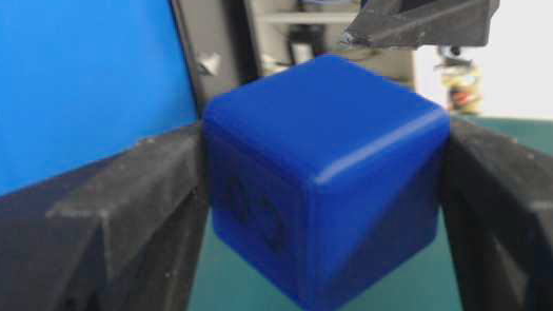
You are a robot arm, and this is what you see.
Any idea how wide the blue block near x=326, y=151 is in cm? Tell me briefly.
Looks like 5.6 cm.
